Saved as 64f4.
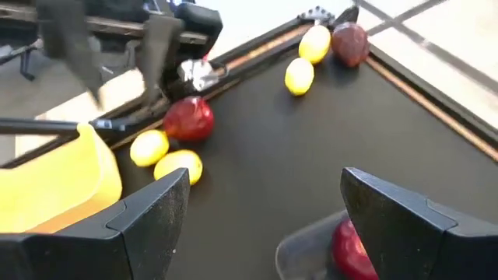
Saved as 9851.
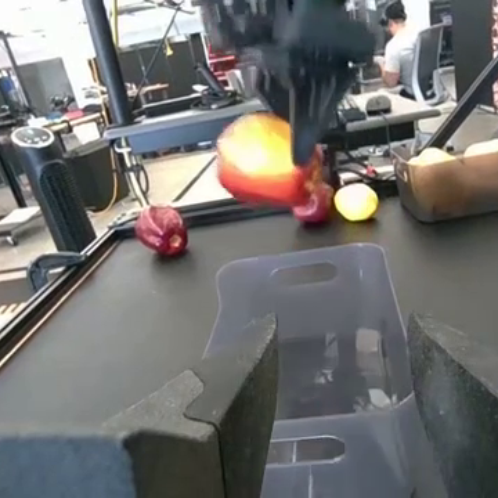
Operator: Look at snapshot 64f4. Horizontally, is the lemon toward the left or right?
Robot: left
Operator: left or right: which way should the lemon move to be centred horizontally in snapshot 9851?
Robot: left
